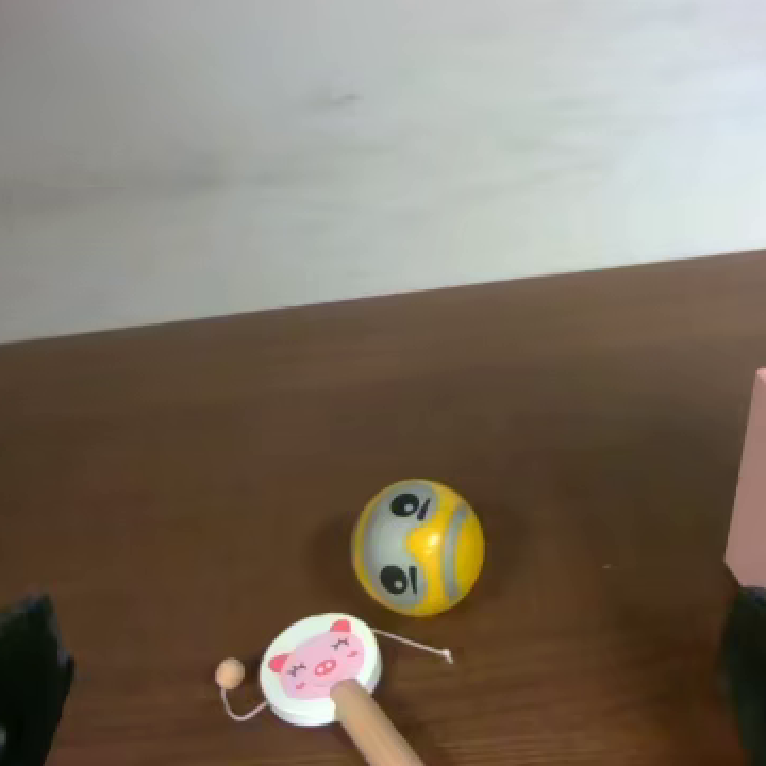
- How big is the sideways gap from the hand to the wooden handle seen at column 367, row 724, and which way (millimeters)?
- left 12 mm
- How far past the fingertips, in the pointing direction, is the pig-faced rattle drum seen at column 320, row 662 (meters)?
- 0.133 m
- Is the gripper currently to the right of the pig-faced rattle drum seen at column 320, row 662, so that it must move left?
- yes
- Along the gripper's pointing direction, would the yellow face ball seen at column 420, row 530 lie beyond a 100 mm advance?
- yes
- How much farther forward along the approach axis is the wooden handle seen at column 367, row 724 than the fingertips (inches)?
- 4.1 in
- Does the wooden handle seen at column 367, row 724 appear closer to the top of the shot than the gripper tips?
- no
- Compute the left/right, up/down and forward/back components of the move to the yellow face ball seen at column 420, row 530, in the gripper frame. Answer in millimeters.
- right 8 mm, down 105 mm, forward 156 mm
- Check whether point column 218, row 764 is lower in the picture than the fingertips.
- yes
